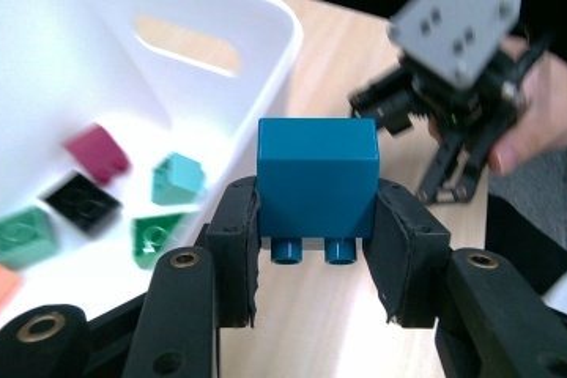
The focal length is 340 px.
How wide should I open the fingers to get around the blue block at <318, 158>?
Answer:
3.3 centimetres
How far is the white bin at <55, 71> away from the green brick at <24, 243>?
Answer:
12.1 centimetres
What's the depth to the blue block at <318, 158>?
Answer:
9.3 centimetres
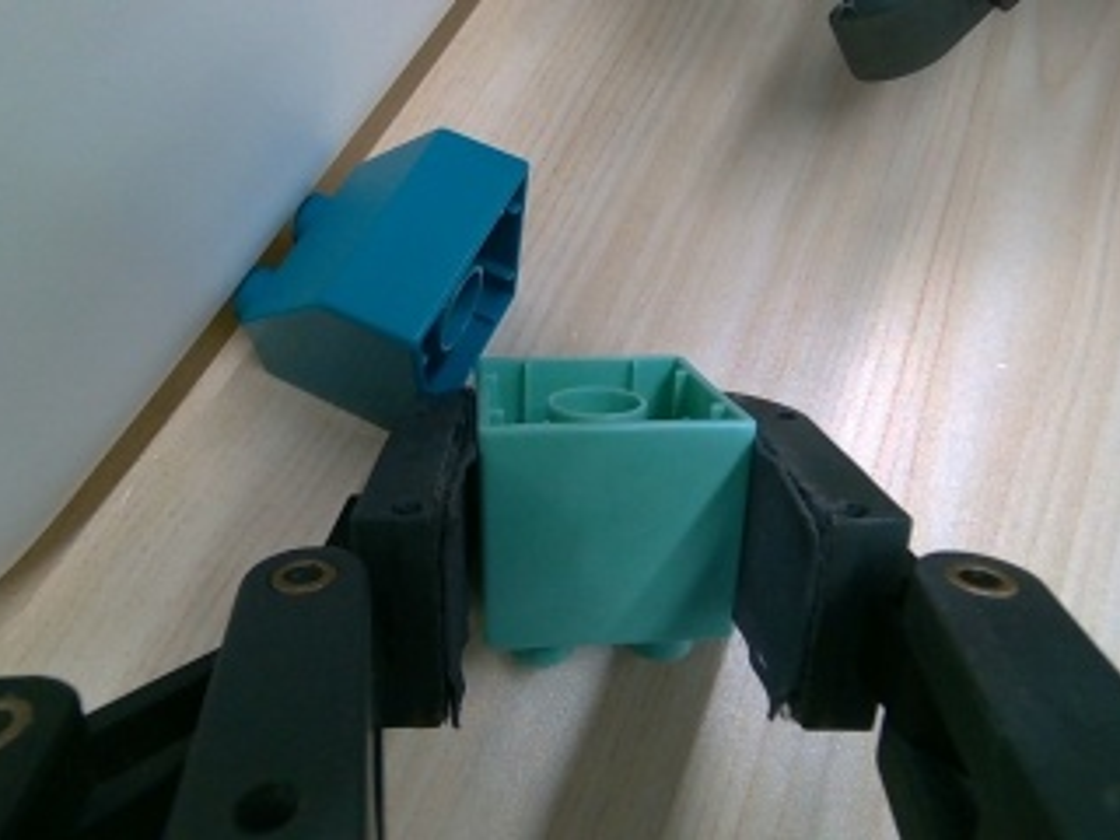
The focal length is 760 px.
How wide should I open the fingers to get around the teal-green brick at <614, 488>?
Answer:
2.8 centimetres
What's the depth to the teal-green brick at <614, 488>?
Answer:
7.8 centimetres
